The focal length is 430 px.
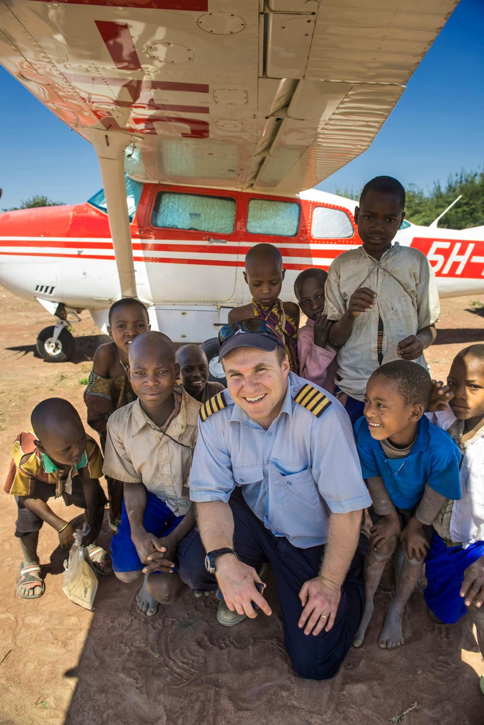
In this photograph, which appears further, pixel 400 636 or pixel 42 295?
pixel 42 295

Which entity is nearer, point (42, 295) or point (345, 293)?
point (345, 293)

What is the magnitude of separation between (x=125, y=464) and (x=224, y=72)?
2476 millimetres

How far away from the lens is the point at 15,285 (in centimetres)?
620

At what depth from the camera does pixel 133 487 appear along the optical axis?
2424 mm

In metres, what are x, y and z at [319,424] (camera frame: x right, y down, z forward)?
(0.34, 0.27, 1.89)

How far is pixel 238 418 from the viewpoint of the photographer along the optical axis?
204 centimetres

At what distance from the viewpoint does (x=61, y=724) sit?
1.82 m

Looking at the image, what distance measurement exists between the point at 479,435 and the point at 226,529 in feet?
4.28

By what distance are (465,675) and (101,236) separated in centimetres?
577

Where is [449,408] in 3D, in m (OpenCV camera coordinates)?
(1.06, 0.24, 2.20)

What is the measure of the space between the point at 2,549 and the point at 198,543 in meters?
1.51

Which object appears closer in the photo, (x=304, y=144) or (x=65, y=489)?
(x=65, y=489)

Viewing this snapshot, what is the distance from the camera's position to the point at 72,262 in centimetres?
593

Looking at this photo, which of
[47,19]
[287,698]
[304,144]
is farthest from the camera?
[304,144]

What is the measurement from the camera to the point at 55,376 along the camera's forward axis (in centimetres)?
620

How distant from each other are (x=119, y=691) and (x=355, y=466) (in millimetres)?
1484

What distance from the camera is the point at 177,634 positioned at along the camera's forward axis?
7.34 ft

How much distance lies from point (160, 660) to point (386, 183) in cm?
271

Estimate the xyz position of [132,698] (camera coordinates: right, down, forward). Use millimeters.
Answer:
(-490, 1504, 1913)

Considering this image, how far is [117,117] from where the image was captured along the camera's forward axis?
3.73 metres

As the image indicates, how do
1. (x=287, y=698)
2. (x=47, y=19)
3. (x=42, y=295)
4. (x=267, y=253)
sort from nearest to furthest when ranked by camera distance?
(x=287, y=698), (x=47, y=19), (x=267, y=253), (x=42, y=295)

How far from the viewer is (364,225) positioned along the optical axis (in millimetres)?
2408
